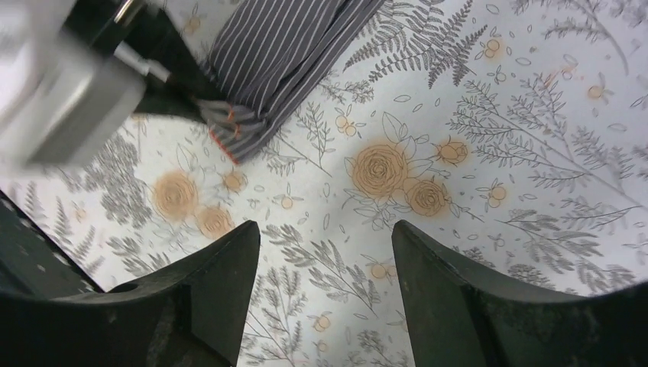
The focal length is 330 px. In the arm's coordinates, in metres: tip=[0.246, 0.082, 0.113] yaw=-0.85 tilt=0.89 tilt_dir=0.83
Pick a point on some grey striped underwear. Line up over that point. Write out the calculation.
Grey striped underwear: pixel (282, 41)
Where the gripper would land: (346, 212)
Error right in the picture ≈ -0.049 m
Error up in the picture ≈ 0.136 m
Picture right, in the arm's axes = (cos(yaw), sin(yaw)) = (cos(-0.85), sin(-0.85)) = (0.660, -0.751)
Picture up, in the arm's axes = (-sin(yaw), cos(yaw)) = (0.751, 0.660)
Move = error right × picture right + error up × picture up = -0.049 × (0.660, -0.751) + 0.136 × (0.751, 0.660) = (0.070, 0.127) m
New position = tip + move = (0.246, 0.082) + (0.070, 0.127) = (0.316, 0.209) m
Distance to move = √(0.070² + 0.127²) = 0.145 m
Lined up already (within 0.02 m)? 0.145 ≥ 0.02, so no
